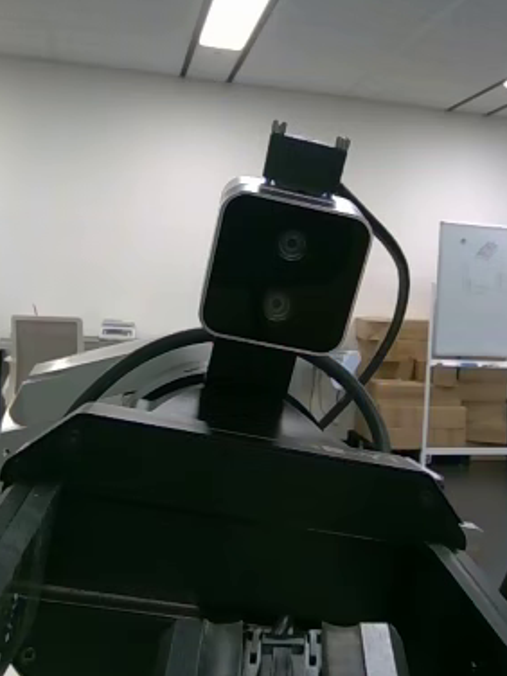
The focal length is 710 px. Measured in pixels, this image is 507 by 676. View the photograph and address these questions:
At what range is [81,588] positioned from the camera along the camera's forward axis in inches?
6.68

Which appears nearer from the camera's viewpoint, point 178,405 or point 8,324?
point 178,405

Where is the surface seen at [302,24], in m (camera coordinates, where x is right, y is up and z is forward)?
(0.309, 1.970, 4.316)

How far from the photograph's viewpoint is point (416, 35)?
14.259ft

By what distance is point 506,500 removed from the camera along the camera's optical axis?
4233mm

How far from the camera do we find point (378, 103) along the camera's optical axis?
5.717 meters

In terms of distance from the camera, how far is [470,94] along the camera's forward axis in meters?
5.363

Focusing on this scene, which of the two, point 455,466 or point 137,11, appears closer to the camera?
point 137,11

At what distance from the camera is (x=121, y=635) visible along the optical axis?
16.8 centimetres

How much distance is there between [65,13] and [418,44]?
2261 mm

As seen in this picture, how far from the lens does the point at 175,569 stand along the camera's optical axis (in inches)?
6.79

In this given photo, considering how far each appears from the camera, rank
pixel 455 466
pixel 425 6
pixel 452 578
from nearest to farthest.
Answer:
pixel 452 578, pixel 425 6, pixel 455 466

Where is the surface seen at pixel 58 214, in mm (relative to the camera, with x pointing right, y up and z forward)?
(-1427, 908, 5219)

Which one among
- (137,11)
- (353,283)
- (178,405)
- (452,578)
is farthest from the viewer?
(137,11)

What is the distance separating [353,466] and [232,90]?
5679mm

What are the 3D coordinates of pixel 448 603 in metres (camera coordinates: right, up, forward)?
(0.044, -0.060, 0.160)

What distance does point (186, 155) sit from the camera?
540.7cm

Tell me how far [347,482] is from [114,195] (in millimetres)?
5335

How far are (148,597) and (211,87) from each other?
568.1 cm

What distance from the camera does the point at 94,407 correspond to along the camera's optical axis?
0.576 ft

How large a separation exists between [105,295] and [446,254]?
2478mm

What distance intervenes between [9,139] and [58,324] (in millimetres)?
1828
